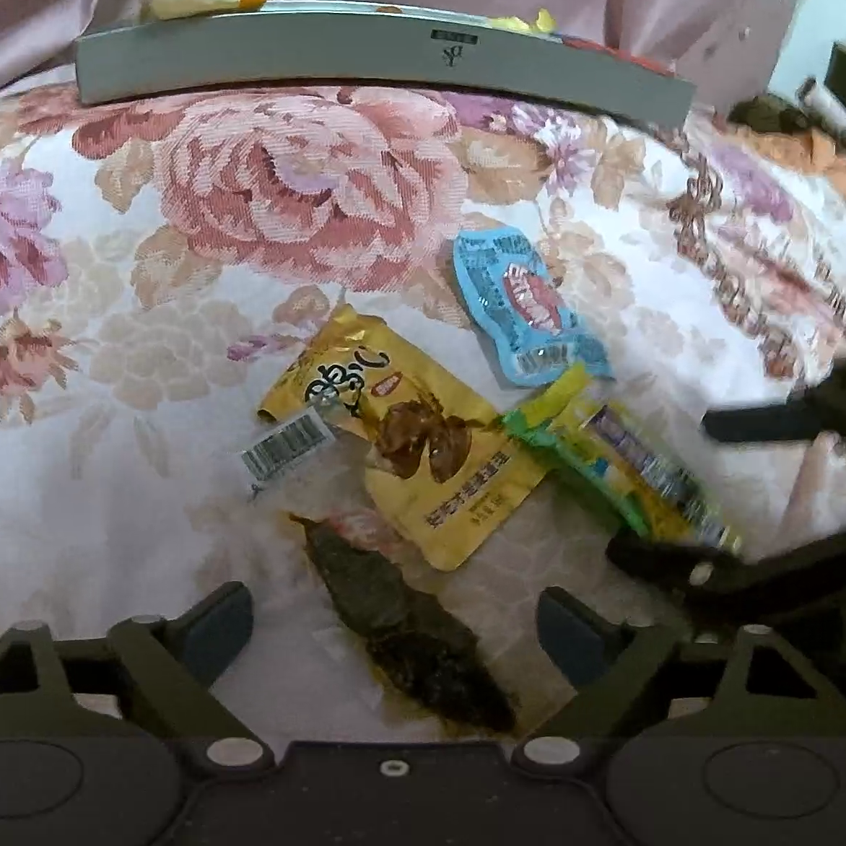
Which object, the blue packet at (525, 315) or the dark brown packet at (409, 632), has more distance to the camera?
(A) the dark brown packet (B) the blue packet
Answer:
B
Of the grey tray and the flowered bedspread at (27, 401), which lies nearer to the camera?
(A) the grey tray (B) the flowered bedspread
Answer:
B
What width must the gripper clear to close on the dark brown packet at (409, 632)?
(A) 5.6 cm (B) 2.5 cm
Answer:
B
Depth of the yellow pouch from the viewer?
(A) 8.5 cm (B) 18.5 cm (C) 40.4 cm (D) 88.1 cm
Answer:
B
